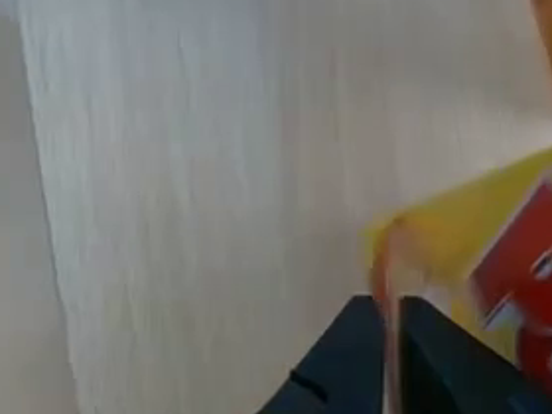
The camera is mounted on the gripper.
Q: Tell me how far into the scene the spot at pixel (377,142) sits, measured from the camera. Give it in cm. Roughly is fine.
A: 16 cm
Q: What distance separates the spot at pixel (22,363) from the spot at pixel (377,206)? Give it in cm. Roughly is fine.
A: 11 cm
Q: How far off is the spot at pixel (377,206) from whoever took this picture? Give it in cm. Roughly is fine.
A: 16 cm
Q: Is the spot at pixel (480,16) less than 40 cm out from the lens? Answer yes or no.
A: yes
